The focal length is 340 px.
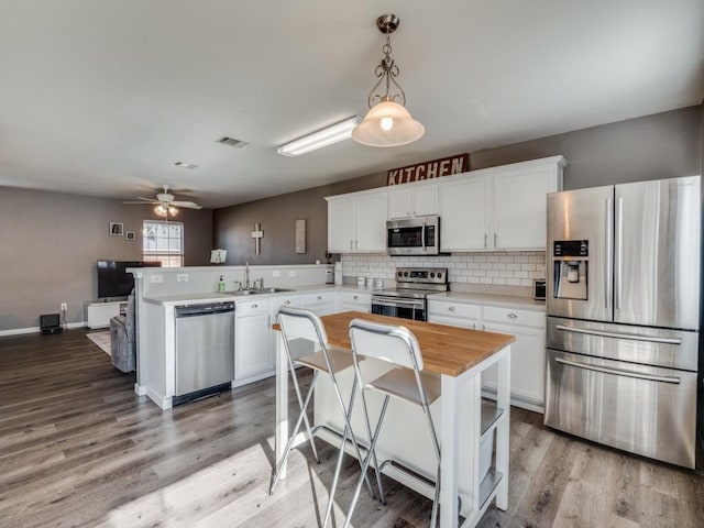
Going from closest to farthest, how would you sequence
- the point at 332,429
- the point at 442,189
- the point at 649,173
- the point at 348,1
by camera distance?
the point at 348,1 < the point at 332,429 < the point at 649,173 < the point at 442,189

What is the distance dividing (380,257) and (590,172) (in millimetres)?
2601

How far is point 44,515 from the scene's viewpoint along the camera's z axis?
1.78m

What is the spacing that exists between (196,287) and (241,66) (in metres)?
2.40

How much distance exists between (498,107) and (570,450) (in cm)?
264

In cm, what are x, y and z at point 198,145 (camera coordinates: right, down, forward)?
(-169, -130, 377)

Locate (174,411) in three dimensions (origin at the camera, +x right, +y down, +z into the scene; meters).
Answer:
(-1.55, 1.29, 2.99)

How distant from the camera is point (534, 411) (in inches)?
119

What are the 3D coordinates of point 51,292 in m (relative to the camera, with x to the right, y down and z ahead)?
(-5.57, 0.52, 6.33)

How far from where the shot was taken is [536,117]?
295 cm

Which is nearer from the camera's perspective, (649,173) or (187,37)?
(187,37)

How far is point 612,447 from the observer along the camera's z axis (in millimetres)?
2426

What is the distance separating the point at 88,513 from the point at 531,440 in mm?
2824

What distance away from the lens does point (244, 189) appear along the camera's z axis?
6168 millimetres

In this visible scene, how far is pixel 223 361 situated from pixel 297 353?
0.92 m

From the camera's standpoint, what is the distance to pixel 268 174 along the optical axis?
16.5 ft

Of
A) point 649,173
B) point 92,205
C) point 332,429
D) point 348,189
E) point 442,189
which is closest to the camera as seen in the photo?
point 332,429

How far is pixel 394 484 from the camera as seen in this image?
6.63ft

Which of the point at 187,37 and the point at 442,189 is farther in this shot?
the point at 442,189

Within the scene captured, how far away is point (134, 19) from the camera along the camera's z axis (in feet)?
5.85

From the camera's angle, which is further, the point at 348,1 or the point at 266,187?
the point at 266,187

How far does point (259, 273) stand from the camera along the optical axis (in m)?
4.40

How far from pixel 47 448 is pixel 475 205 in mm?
4110
